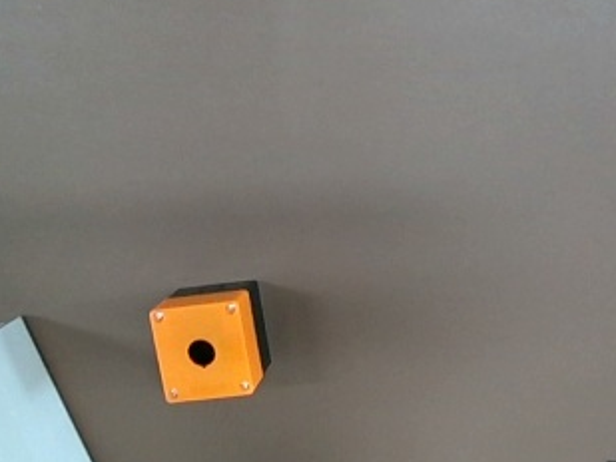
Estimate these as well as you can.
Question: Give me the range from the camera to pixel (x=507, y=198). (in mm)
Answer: The camera is 619mm from pixel (x=507, y=198).

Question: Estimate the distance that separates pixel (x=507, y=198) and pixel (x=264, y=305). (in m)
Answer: That's roughly 0.227m.

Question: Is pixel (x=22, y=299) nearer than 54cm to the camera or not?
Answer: no

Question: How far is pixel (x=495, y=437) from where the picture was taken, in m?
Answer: It's roughly 0.666m from the lens.

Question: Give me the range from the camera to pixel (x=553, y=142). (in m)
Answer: That's 0.602m.

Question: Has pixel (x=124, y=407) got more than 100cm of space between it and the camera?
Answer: no

